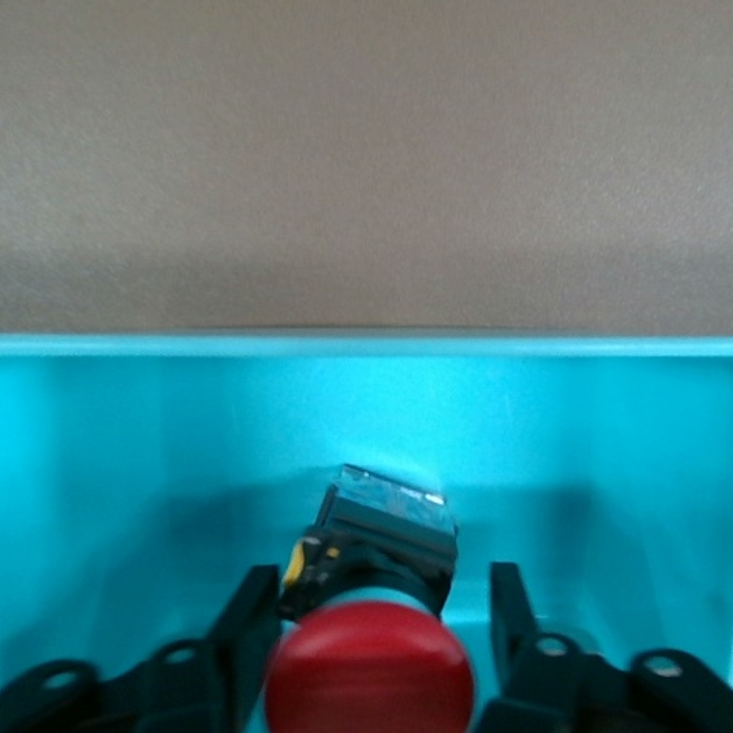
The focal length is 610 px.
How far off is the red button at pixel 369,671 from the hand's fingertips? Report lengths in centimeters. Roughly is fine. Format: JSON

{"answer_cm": 6}

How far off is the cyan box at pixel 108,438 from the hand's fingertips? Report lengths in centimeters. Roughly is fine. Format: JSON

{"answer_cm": 8}

